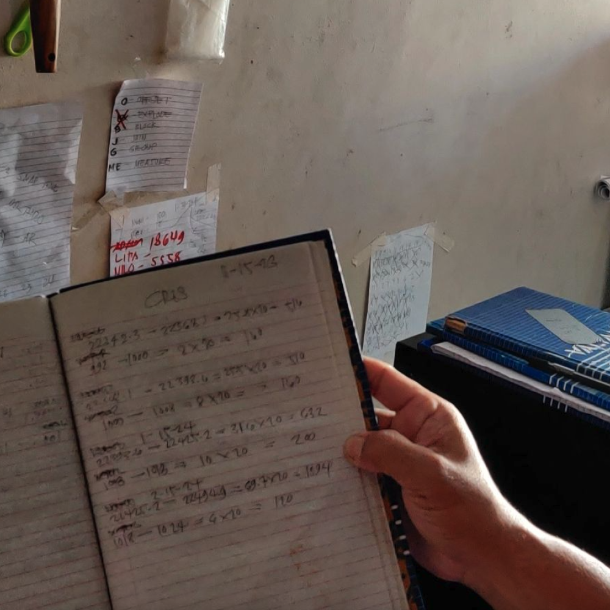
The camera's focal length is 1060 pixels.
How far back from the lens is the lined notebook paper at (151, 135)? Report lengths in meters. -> 1.35 m
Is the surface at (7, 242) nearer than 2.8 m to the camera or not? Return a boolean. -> true
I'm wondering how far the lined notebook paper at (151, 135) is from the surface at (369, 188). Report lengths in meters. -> 0.46 m
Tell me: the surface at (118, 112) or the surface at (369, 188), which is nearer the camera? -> the surface at (118, 112)
